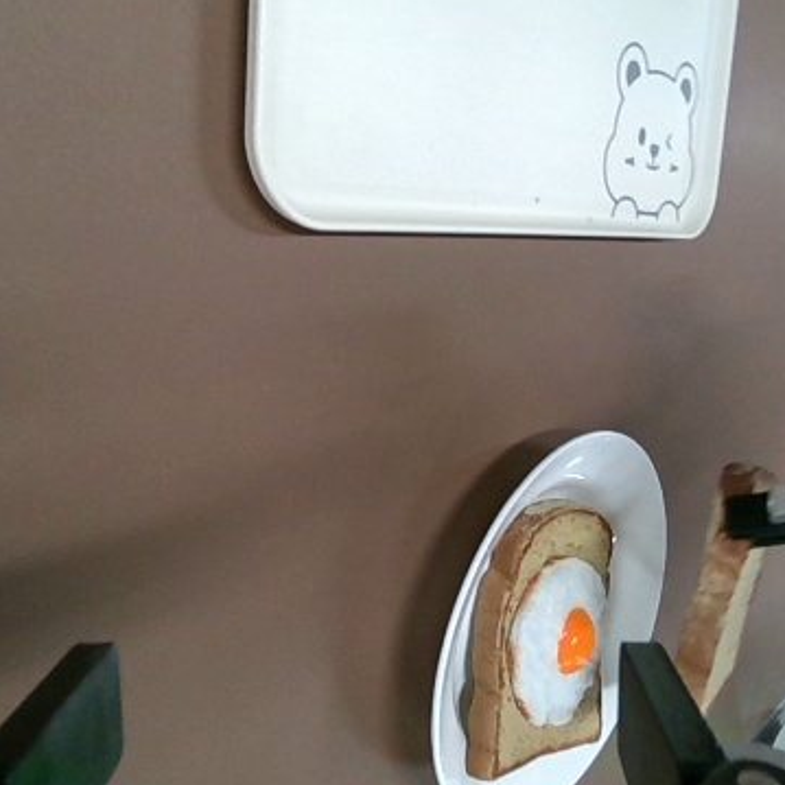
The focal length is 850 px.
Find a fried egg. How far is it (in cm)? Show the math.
Location: (556, 626)
Edges: (545, 723), (564, 558)
Apparent size = sqrt((564 - 545)**2 + (723 - 558)**2) = 166 px
Real size ~ 8.7 cm
Depth = focal length * real size / apparent size = 850 * 8.7 / 166 = 44.5 cm
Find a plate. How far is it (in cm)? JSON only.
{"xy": [604, 473], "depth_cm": 48.5}
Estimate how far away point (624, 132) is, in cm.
48.5
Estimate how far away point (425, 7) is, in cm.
35.3
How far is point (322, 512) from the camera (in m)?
0.355
